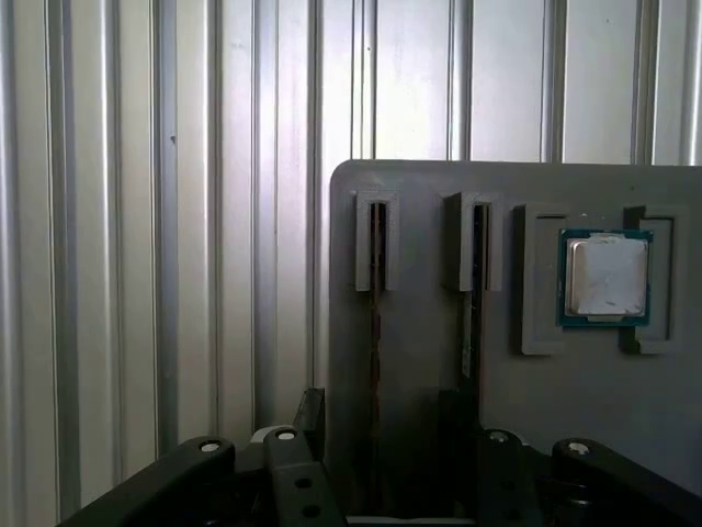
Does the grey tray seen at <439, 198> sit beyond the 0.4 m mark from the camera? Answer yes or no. No.
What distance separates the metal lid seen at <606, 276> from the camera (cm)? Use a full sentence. The z-distance from the camera to the metal lid seen at <606, 276> is 16.2 cm.
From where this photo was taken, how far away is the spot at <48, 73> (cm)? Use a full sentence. From the lens, the spot at <48, 73> is about 16.8 cm away.
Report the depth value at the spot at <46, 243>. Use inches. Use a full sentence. From where the picture was taken, the spot at <46, 243> is about 6.7 in away.
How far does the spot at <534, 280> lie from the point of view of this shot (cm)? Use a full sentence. The spot at <534, 280> has a depth from the camera of 16.4 cm.
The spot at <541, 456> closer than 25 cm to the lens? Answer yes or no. Yes.
